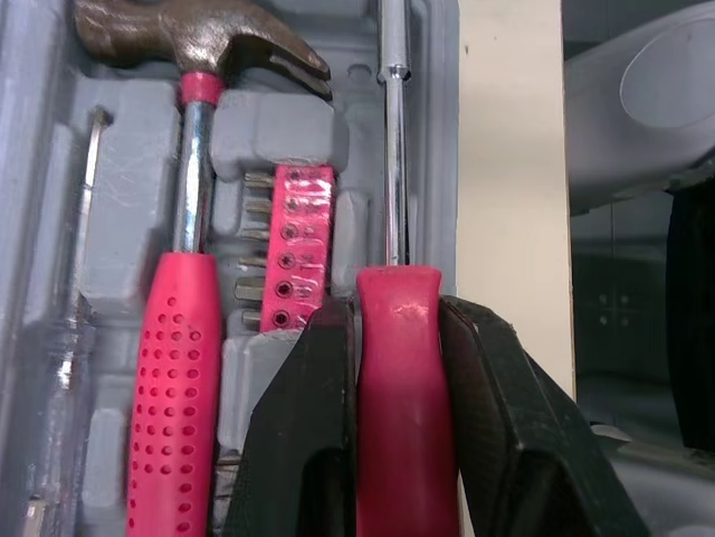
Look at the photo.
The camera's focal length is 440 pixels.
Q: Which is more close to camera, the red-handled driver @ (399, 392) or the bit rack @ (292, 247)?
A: The red-handled driver.
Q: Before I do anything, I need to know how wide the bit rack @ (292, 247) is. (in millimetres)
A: Approx. 17 mm.
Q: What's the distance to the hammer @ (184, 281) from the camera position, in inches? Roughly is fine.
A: Approx. 5 in.
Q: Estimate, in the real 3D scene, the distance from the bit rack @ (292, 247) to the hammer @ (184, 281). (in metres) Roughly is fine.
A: Approx. 0.03 m.
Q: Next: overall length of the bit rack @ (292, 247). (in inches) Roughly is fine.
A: Approx. 2 in.
